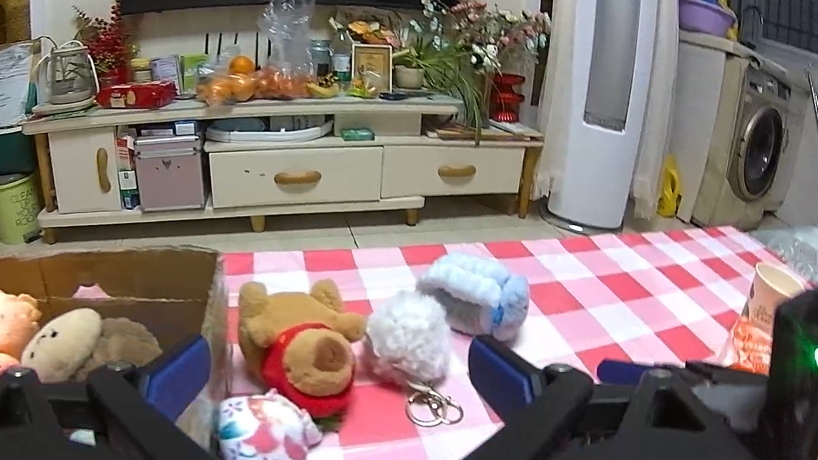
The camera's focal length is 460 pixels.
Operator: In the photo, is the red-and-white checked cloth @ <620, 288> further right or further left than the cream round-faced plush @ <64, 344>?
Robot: right
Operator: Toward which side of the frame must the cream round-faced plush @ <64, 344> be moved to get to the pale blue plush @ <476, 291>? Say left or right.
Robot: right
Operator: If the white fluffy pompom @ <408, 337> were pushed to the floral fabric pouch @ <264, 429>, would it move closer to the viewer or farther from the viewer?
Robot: closer
